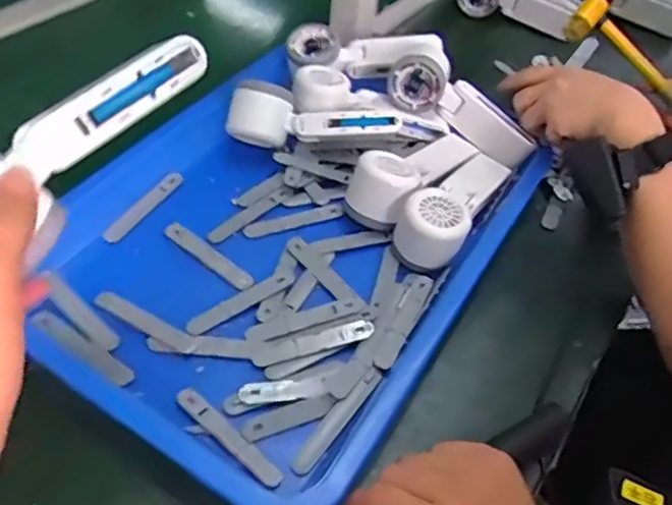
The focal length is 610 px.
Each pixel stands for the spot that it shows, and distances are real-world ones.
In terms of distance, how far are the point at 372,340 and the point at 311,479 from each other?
0.380 ft

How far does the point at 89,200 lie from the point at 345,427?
1.021 ft

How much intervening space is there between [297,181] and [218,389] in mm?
221

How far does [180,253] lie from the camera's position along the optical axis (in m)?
0.527

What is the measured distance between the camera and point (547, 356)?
1.605 ft

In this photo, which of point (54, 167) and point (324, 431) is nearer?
point (54, 167)

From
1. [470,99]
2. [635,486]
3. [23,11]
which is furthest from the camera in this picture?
[23,11]

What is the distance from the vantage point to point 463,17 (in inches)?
33.13

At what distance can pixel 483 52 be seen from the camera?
0.839m

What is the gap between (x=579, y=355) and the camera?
0.491 m

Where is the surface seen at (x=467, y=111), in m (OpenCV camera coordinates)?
(0.135, -0.145, 0.625)

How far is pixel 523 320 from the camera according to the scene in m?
0.509

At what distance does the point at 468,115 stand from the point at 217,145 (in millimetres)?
257

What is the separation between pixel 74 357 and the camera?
435 millimetres

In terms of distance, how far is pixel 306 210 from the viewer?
56.9 centimetres

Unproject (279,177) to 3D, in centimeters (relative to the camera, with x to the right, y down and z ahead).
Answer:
(-5.4, -7.1, 57.8)

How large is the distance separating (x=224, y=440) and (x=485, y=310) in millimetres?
241

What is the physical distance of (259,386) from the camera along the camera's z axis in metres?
0.444

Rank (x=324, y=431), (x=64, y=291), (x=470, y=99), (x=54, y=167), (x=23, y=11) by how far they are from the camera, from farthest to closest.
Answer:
(x=23, y=11), (x=470, y=99), (x=64, y=291), (x=324, y=431), (x=54, y=167)

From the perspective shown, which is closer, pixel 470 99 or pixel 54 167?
pixel 54 167

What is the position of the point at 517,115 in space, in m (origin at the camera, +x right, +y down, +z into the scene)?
(0.187, -0.141, 0.625)

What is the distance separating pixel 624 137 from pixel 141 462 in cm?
49.1
